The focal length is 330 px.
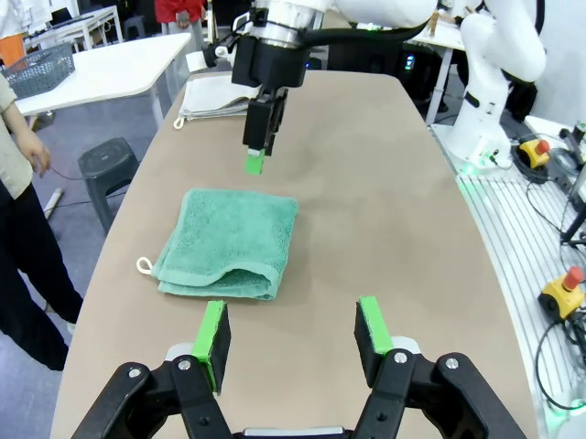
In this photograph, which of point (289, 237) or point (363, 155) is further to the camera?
point (363, 155)

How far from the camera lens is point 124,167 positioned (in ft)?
4.489

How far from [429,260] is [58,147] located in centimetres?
289.7

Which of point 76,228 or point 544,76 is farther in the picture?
point 544,76

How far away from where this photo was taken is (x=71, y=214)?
5.752 feet

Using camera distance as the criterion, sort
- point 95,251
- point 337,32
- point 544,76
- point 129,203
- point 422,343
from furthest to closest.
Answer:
point 544,76 → point 95,251 → point 129,203 → point 422,343 → point 337,32

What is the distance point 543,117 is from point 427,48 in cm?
132.9

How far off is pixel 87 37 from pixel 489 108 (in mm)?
3607

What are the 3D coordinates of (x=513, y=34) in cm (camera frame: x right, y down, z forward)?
(48.3, -41.7, 51.9)

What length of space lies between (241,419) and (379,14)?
472 millimetres

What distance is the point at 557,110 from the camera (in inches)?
83.75

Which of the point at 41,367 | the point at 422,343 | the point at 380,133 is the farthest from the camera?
the point at 41,367

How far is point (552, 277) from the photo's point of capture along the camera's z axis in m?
0.588

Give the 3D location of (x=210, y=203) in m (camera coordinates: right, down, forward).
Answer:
(-0.125, -0.034, 0.500)

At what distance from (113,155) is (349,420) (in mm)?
1502

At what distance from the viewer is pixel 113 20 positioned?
332.1 centimetres

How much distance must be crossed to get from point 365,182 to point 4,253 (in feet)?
2.935

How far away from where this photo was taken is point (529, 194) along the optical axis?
0.769m

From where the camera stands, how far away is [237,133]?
654 millimetres

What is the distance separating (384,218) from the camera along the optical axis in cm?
50.4

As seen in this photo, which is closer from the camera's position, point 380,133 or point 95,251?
point 380,133

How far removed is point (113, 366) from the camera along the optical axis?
0.338 m

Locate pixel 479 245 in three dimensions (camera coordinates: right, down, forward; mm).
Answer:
(297, 32, 469)
